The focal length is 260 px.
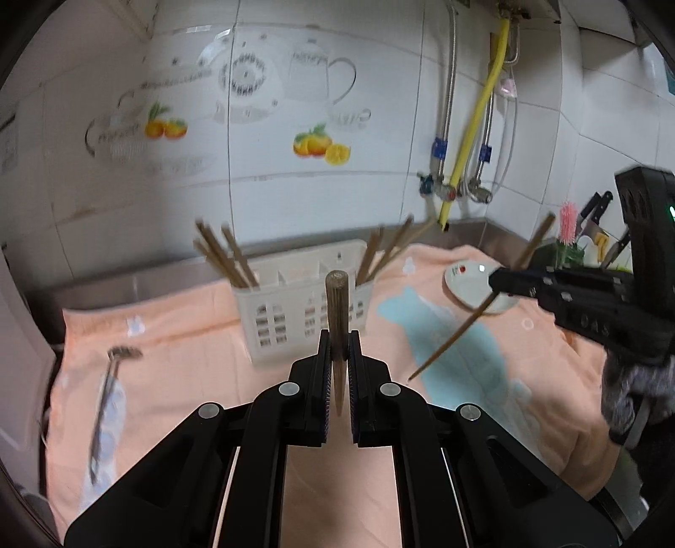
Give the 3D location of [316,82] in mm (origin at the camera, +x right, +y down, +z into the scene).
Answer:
(-36, -288, 316)

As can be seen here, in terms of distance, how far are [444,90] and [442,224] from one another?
1.011 ft

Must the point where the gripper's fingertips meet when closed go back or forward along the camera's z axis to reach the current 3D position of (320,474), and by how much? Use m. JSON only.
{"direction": "forward", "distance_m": 0.093}

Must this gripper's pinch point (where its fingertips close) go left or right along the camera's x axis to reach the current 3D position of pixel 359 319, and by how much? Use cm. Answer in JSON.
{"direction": "right", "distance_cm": 2.9}

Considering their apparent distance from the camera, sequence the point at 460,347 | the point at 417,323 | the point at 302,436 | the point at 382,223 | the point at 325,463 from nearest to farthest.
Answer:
the point at 302,436 < the point at 325,463 < the point at 460,347 < the point at 417,323 < the point at 382,223

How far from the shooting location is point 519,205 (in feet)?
1.804

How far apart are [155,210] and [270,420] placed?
387mm

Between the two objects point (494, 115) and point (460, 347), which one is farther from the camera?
point (494, 115)

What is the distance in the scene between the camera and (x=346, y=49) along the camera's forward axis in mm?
298

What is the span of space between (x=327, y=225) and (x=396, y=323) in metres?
0.216

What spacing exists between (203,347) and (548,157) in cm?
82.1

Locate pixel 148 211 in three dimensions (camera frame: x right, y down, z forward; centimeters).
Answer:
(-29.0, -9.2, 30.7)

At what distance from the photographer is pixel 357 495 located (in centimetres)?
20.3

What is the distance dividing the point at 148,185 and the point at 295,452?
40.8 centimetres

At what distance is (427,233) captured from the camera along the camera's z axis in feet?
1.828

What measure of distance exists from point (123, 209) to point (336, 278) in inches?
15.30

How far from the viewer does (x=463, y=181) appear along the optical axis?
52.6cm

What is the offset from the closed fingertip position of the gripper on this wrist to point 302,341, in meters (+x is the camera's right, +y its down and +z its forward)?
(-0.052, 0.060, 0.217)

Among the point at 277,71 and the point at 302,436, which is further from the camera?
the point at 277,71

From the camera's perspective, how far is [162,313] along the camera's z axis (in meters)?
0.358

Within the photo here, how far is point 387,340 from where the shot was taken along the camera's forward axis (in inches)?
16.30

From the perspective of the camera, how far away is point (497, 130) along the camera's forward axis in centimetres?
50.3

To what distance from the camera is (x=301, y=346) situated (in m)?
0.351

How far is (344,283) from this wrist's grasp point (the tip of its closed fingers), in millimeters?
46

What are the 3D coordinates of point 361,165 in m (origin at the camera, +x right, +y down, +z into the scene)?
(0.037, -0.189, 0.428)

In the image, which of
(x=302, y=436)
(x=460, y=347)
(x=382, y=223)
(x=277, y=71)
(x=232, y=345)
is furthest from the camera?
(x=382, y=223)
